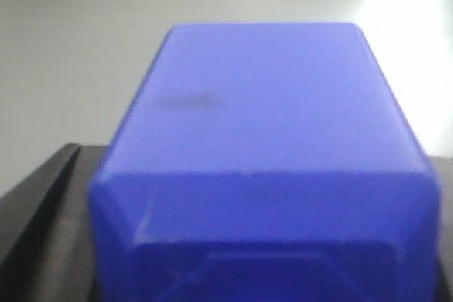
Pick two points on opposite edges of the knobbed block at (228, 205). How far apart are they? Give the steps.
Real span ≈ 4.2 cm
Opposite edges: (91, 205), (439, 205)
Span in pixels = 439 - 91 = 348 px
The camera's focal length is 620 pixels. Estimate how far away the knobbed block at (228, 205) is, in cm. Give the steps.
Depth = focal length * real span / span in pixels = 620 * 4.2 / 348 = 7.5 cm
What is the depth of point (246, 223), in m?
0.07
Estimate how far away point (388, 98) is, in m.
0.10
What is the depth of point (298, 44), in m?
0.12
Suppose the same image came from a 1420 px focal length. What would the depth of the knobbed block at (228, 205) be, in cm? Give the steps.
Depth = focal length * real span / span in pixels = 1420 * 4.2 / 348 = 17.1 cm
